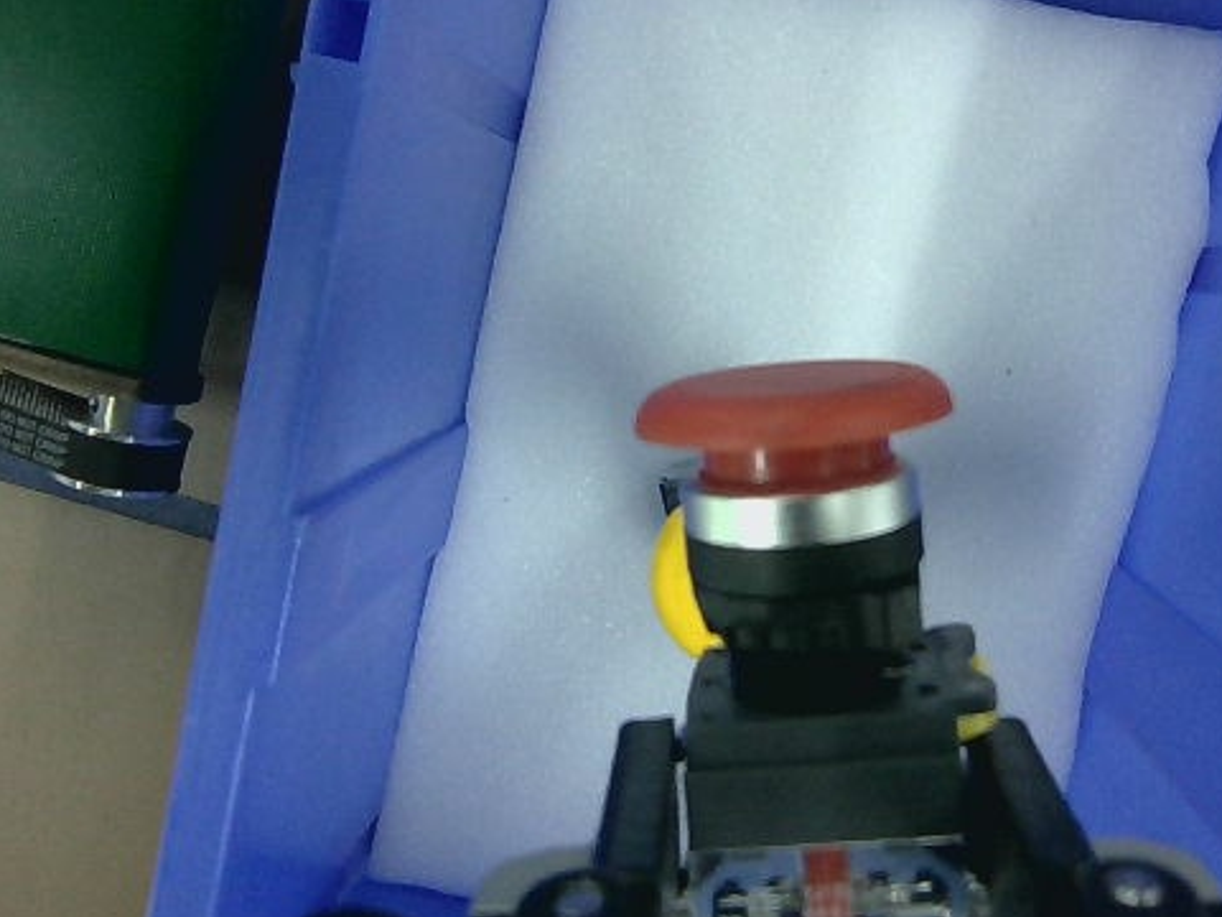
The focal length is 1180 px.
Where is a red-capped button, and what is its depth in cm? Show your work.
Pixel: (793, 426)
Edges: (640, 434), (930, 421)
Span in pixels = sqrt((930 - 640)**2 + (434 - 421)**2) = 290 px
Actual span ~ 3.8 cm
Depth = focal length * actual span / span in pixels = 1180 * 3.8 / 290 = 15.5 cm
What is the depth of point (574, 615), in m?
0.287
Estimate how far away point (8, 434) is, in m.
0.255
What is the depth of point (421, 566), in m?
0.269
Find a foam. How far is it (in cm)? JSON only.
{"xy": [793, 151], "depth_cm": 28.1}
